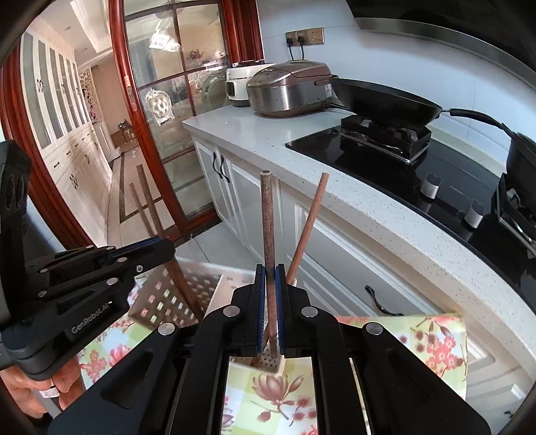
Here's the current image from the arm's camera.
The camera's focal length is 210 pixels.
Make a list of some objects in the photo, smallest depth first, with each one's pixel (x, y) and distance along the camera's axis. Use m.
1. black frying pan: [387, 106]; 0.325 m
2. black gas stove: [405, 145]; 0.368 m
3. white cabinet: [334, 269]; 0.492 m
4. silver rice cooker: [289, 88]; 0.602 m
5. white cabinet: [246, 186]; 0.711 m
6. white rice cooker: [238, 76]; 0.813 m
7. white cabinet: [210, 159]; 0.909 m

